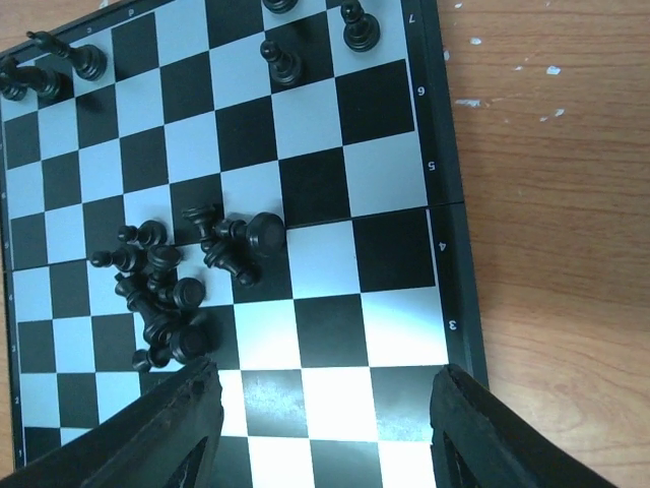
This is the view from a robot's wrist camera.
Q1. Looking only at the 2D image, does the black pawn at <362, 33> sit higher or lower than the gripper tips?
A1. Higher.

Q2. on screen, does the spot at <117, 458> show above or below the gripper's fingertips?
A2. Below.

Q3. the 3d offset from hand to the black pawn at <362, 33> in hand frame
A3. Right: 0.5 inches / up: 2.9 inches / forward: 4.6 inches.

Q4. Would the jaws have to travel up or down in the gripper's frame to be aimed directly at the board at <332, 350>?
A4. Down.

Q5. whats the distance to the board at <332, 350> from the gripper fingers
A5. 3.2 inches.

